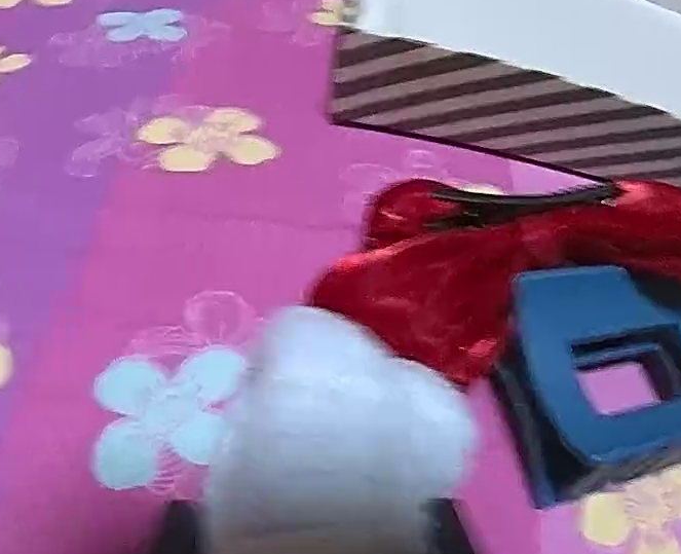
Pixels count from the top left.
> So how far away from us is the spot at pixel [614, 471] in this picture? Roughly is fine.
about 0.13 meters
> Need to know if the spot at pixel [155, 164] is further from the camera than the spot at pixel [392, 472]. (yes/no)
yes
> If you measured from the camera, would the spot at pixel [403, 63] or the spot at pixel [475, 237] be closer?
the spot at pixel [475, 237]
> in the picture how much farther away the spot at pixel [538, 258] is than the spot at pixel [251, 412]
Roughly is fine.
about 0.05 meters
> Please compute the straight-line distance between the spot at pixel [538, 258] and the spot at pixel [251, 412]. Roughly is fine.
about 0.08 meters
